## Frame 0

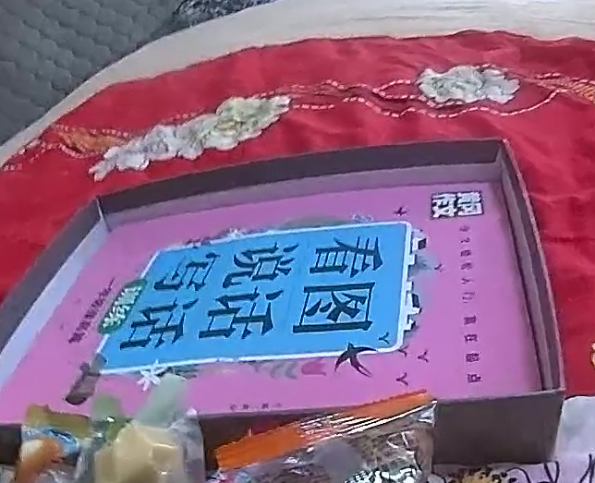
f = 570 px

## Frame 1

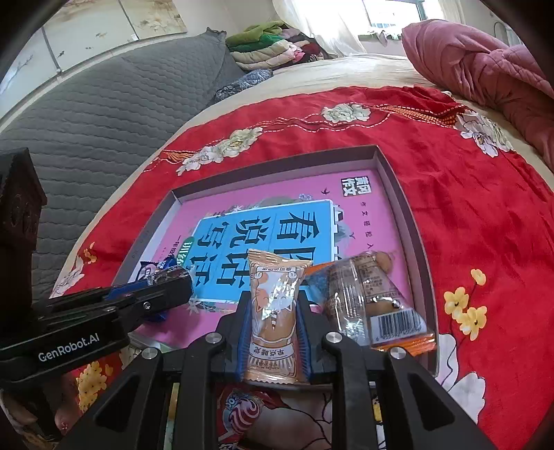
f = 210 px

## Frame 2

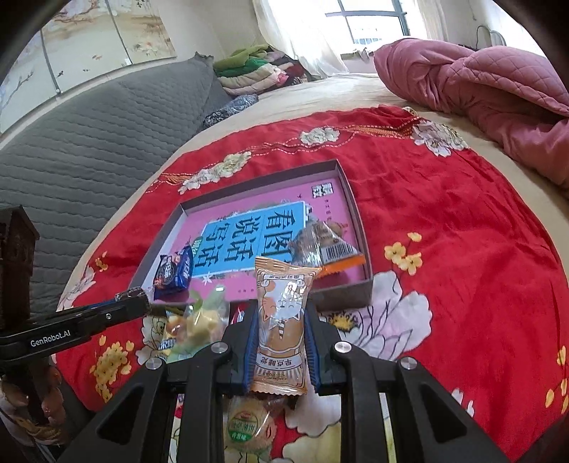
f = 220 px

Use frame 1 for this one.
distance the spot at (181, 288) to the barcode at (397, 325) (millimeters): 132
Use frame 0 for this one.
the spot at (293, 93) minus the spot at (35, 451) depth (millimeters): 377
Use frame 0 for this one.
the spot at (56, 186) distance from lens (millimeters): 549
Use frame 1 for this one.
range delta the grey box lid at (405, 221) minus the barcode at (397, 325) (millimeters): 56
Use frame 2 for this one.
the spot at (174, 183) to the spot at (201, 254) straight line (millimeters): 374
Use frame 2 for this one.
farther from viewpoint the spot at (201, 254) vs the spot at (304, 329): spot at (201, 254)
